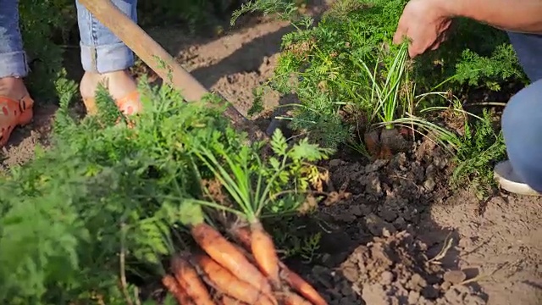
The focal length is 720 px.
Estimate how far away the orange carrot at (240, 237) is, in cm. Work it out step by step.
Opposite edges: (229, 229), (251, 249)
True span: about 7.1 cm
Apparent span = sqrt((251 - 229)^2 + (249 - 229)^2) = 30 px
Depth = focal length * true span / apparent span = 720 * 7.1 / 30 = 170.4 cm
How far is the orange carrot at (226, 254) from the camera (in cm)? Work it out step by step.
Opposite edges: (193, 226), (271, 291)
True span: about 23.6 cm
Apparent span = sqrt((271 - 193)^2 + (291 - 226)^2) = 102 px
Depth = focal length * true span / apparent span = 720 * 23.6 / 102 = 166.6 cm
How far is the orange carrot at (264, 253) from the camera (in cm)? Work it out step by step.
Opposite edges: (257, 221), (277, 287)
True span: about 15.9 cm
Apparent span = sqrt((277 - 257)^2 + (287 - 221)^2) = 69 px
Depth = focal length * true span / apparent span = 720 * 15.9 / 69 = 165.9 cm
